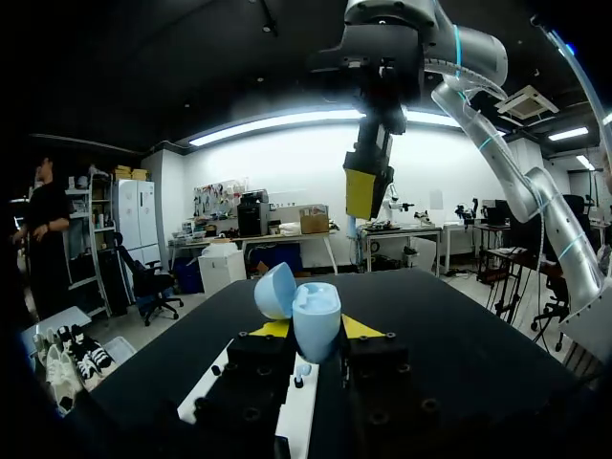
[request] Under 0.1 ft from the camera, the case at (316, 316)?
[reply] no
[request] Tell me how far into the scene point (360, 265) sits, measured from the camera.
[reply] 9.4 ft
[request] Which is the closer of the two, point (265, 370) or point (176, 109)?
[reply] point (265, 370)
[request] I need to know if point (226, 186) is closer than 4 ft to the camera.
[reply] no
